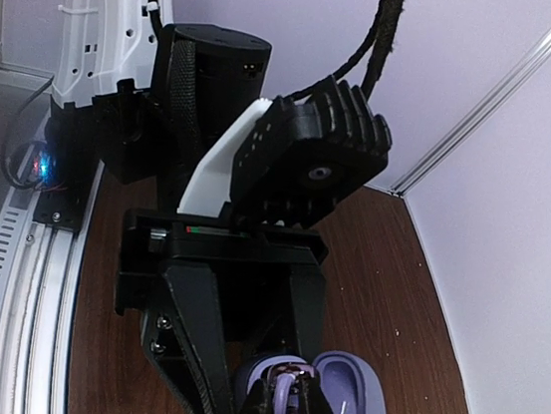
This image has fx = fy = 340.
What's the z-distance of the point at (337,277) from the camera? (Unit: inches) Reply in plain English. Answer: The estimated depth of the point at (337,277) from the camera is 22.5 in.
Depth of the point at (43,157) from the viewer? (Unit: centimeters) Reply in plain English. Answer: From the viewpoint of this photo, the point at (43,157) is 36.1 cm away.
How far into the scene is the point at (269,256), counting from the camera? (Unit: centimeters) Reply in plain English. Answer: Relative to the camera, the point at (269,256) sits at a depth of 14.3 cm.
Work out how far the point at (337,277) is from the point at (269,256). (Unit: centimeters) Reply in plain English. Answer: The real-world distance between the point at (337,277) and the point at (269,256) is approximately 45.3 cm.
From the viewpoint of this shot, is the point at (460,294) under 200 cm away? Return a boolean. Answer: true
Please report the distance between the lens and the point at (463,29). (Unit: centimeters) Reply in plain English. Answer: In camera coordinates, the point at (463,29) has a depth of 53.3 cm.
